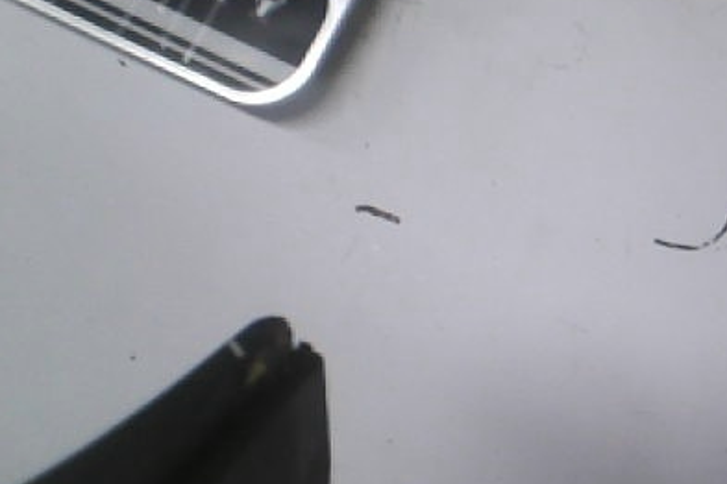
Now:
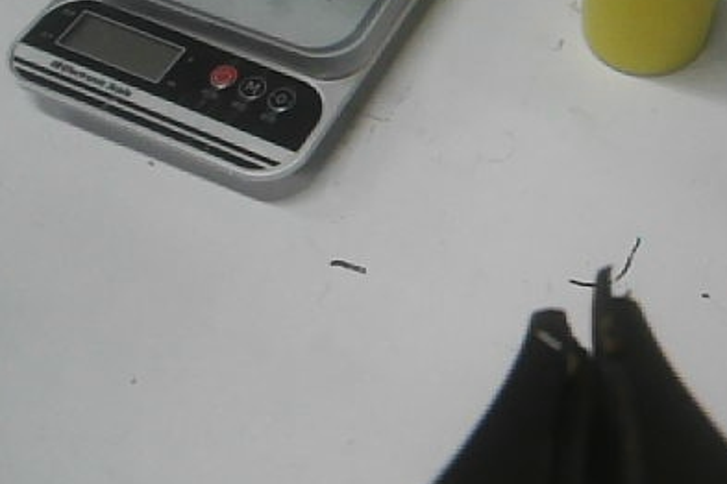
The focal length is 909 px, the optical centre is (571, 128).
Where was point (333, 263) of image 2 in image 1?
[360, 209]
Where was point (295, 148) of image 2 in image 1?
[296, 61]
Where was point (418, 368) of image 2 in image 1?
[467, 348]
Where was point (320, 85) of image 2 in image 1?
out of view
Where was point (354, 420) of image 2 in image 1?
[391, 411]
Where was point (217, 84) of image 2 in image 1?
out of view
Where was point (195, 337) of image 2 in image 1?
[195, 300]
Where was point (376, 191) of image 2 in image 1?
[407, 106]
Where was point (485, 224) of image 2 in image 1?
[548, 156]
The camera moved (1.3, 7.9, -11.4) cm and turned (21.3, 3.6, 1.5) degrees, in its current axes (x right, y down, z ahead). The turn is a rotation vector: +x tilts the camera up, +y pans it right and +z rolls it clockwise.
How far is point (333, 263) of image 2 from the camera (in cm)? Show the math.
Same point in image 1: (360, 209)
Lens distortion: small
With the camera's turn undone = (360, 209) rotated by (-21.3, -3.6, -1.5) degrees = (278, 592)
Parallax in y = 592 - 263 = 329 px
Pixels from centre = 592 - 128 = 464 px
Depth = (focal length × move down - pixels from centre × move ahead) / parallax = (909 × 7.9 - 464 × (-11.4)) / 329 = (7181.1 - (-5289.6)) / 329 = 12470.7 / 329 = 37.9 cm
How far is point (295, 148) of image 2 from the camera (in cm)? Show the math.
Same point in image 1: (296, 61)
Lens distortion: small
With the camera's turn undone = (296, 61) rotated by (-21.3, -3.6, -1.5) degrees = (220, 419)
Parallax in y = 419 - 148 = 271 px
Pixels from centre = 419 - 128 = 291 px
Depth = (focal length × move down - pixels from centre × move ahead) / parallax = (909 × 7.9 - 291 × (-11.4)) / 271 = (7181.1 - (-3317.4)) / 271 = 10498.5 / 271 = 38.7 cm
